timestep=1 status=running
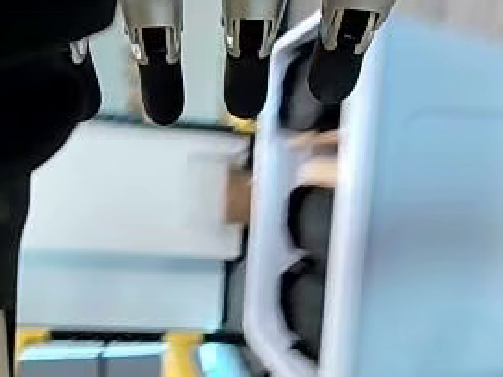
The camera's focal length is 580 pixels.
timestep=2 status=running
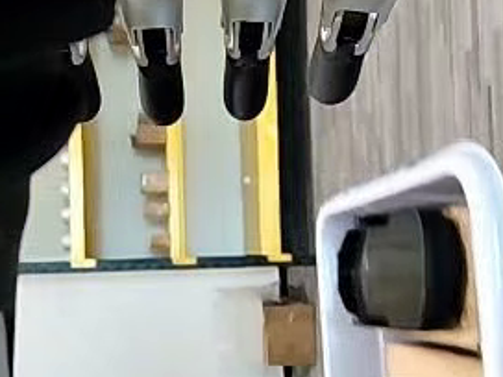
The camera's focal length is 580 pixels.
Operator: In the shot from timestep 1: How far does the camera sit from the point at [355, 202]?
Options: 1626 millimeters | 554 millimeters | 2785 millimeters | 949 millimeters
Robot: 554 millimeters
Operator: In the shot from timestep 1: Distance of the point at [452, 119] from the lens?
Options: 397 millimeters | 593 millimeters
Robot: 593 millimeters
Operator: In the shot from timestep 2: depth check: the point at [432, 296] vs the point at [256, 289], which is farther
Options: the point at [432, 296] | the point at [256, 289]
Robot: the point at [256, 289]
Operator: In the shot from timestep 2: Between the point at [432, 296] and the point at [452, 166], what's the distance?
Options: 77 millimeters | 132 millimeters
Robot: 132 millimeters
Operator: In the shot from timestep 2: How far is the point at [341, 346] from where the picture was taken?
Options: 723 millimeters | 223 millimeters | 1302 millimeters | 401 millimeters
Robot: 723 millimeters
